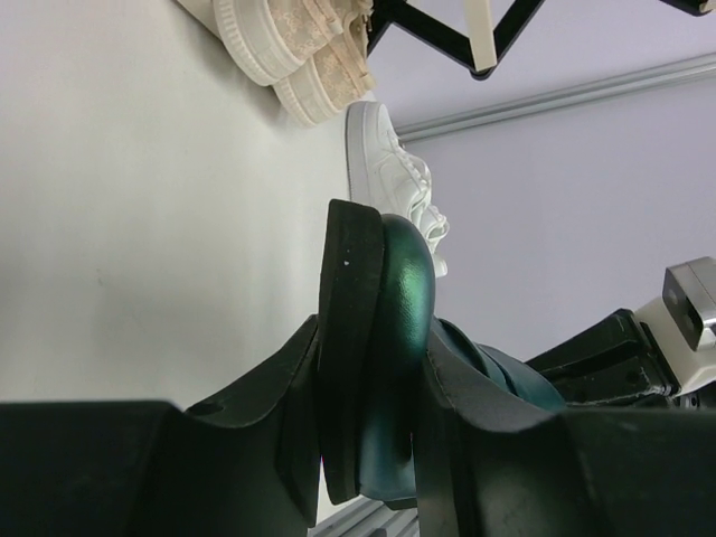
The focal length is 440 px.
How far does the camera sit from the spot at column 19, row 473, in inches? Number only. 1.2
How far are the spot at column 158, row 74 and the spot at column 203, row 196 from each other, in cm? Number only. 9.2
